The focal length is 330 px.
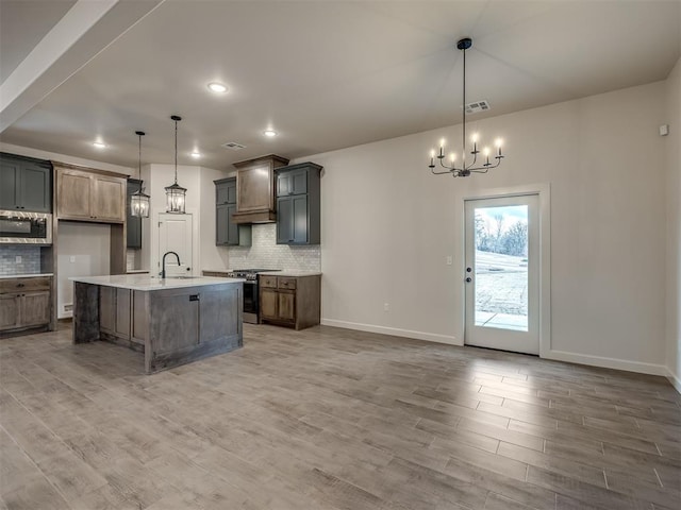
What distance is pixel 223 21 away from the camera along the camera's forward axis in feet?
8.24

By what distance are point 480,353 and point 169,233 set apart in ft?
19.9

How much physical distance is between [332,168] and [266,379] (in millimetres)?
3788

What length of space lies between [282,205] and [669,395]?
17.9 ft

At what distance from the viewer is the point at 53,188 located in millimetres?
5434

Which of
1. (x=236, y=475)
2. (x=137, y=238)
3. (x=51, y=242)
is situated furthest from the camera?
(x=137, y=238)

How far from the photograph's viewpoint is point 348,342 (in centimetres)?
473

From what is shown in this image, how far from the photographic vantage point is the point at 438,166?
4.66m

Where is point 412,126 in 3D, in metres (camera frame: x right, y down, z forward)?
(1.01, -1.81, 4.67)

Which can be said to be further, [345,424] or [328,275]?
[328,275]

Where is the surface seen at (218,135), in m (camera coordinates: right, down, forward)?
(-1.84, -1.81, 5.00)

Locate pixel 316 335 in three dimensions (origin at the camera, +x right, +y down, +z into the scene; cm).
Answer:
(-37, 125, 515)

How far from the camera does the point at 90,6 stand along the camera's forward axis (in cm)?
220

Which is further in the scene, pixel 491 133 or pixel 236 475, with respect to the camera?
pixel 491 133

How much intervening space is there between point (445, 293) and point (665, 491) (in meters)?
2.99

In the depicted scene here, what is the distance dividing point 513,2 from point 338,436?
3284mm

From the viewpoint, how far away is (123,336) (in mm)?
4332

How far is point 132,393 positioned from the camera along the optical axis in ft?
9.75

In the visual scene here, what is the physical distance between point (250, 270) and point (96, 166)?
11.7 ft

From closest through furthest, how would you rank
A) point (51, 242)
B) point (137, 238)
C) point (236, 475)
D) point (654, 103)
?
point (236, 475) < point (654, 103) < point (51, 242) < point (137, 238)

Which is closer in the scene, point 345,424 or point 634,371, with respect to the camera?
point 345,424

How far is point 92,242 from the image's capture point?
6.38m

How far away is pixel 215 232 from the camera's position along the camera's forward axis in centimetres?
716
